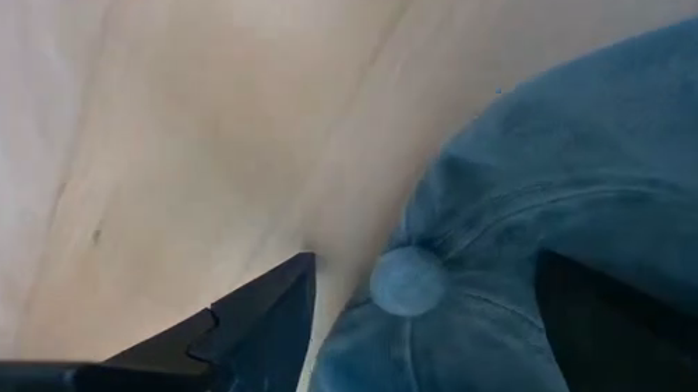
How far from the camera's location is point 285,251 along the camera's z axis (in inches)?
4.43

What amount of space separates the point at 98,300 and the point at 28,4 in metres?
0.07

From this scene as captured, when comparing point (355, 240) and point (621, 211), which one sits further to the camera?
point (355, 240)

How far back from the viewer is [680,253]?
7.4cm

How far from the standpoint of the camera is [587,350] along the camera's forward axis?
0.231 ft

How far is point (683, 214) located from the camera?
0.07 meters

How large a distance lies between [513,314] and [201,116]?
0.08 metres

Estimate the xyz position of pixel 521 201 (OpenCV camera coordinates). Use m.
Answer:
(0.032, 0.001, 0.082)

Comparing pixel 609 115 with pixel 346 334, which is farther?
pixel 346 334

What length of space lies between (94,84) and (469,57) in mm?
75

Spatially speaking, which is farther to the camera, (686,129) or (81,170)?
(81,170)

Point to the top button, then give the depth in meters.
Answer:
(408, 281), 0.091 meters

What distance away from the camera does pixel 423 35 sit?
8.4 cm

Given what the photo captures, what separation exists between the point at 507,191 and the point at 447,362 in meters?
0.04

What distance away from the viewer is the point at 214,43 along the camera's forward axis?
0.286 feet

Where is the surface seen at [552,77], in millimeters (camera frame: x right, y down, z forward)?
(36, -21, 77)

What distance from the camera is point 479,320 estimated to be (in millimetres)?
92

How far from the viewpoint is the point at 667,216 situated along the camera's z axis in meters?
0.07
